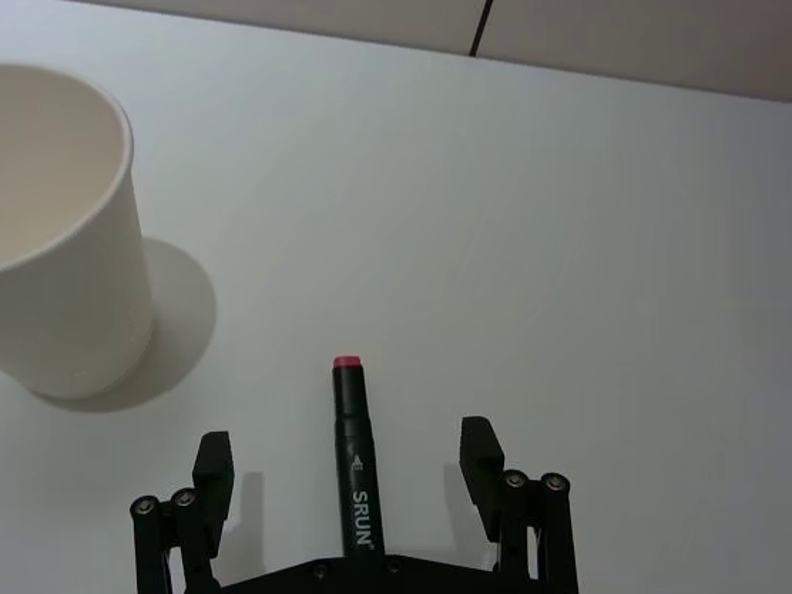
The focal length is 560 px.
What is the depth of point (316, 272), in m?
0.28
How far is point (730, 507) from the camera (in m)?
0.24
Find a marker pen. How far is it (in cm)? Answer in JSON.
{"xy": [353, 428], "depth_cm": 22.8}
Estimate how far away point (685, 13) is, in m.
0.35
